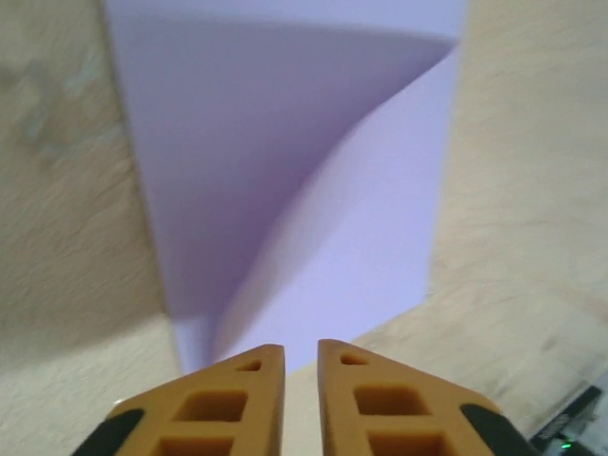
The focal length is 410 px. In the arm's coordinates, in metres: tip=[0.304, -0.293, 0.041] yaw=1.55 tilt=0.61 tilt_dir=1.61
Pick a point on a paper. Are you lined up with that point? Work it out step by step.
Paper: at (309, 158)
Going straight down, the gripper lands at: (243, 301)
Gap right in the image ≈ 0.020 m
Gap up in the image ≈ 0.038 m
Image right, in the arm's axes = (cos(yaw), sin(yaw)) = (cos(1.55), sin(1.55)) = (0.021, 1.000)
Image up, in the arm's axes = (-sin(yaw), cos(yaw)) = (-1.000, 0.021)
Move = gap right × image right + gap up × image up = 0.020 × (0.021, 1.000) + 0.038 × (-1.000, 0.021) = (-0.038, 0.021) m
Target = tip + move = (0.304, -0.293) + (-0.038, 0.021) = (0.266, -0.272) m
Length of the move = √((-0.038)² + 0.021²) = 0.043 m
Lined up (within 0.02 m)? 0.043 ≥ 0.02, so no
